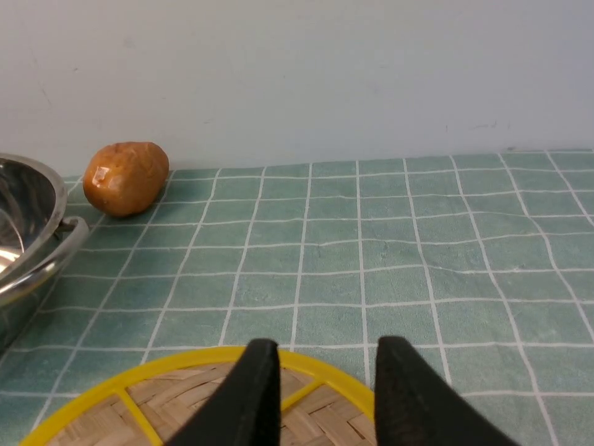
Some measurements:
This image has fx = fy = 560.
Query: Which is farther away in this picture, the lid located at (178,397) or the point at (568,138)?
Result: the point at (568,138)
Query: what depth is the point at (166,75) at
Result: ~547 mm
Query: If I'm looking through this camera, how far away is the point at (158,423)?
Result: ~298 mm
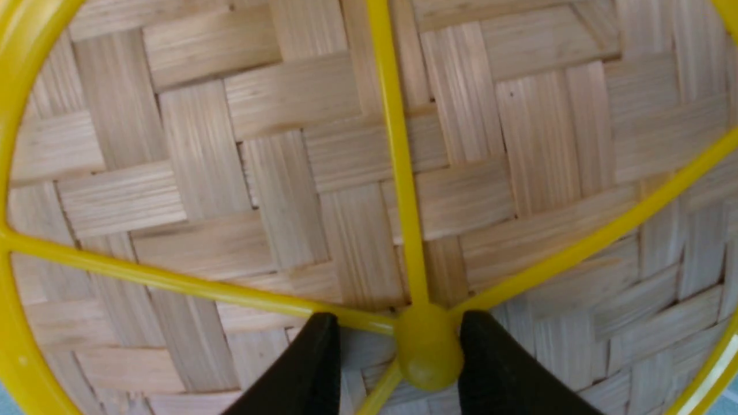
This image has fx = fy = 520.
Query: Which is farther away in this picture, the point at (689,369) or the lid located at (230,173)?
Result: the point at (689,369)
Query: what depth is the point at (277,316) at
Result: ~122 mm
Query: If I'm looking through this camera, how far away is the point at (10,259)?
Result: ~116 mm
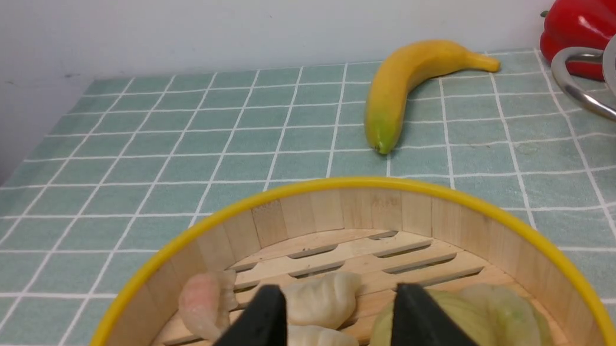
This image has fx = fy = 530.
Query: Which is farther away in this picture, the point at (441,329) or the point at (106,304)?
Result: the point at (106,304)
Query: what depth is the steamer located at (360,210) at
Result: ~341 mm
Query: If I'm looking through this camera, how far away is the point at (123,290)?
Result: ~288 mm
